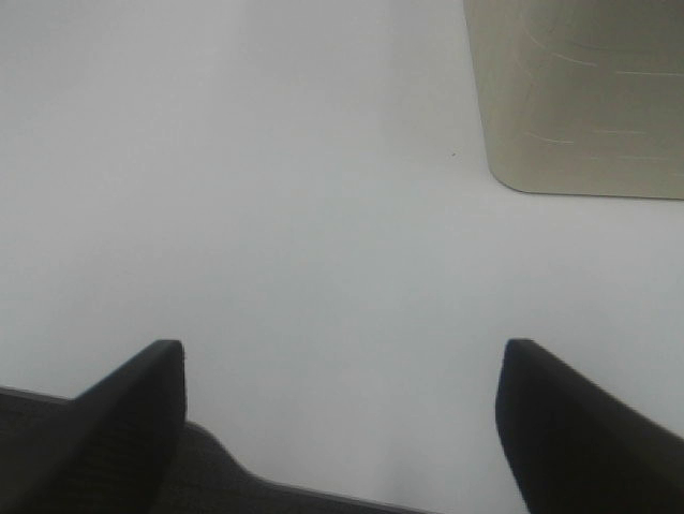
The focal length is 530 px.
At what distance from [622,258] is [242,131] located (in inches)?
12.24

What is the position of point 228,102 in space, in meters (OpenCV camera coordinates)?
(-0.099, -0.135, 0.467)

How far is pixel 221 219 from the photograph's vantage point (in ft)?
1.320

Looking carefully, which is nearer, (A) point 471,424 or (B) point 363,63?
(A) point 471,424

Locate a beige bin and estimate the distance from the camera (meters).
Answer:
(583,102), 0.339 meters

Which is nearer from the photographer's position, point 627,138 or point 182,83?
point 627,138

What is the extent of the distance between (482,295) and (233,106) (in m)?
0.264

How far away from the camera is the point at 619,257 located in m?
0.393

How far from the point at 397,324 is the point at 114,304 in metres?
0.191

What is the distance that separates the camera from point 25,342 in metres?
0.349

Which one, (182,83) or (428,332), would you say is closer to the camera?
(428,332)

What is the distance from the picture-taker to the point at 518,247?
39.5cm

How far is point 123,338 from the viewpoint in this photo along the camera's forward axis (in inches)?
13.85

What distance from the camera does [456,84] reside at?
0.485 metres

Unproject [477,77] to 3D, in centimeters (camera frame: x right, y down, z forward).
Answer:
(12.0, -15.9, 47.2)

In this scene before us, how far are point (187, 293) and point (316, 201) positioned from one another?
0.389 ft

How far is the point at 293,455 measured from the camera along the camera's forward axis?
317 mm

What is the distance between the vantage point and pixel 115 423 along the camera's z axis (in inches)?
3.41
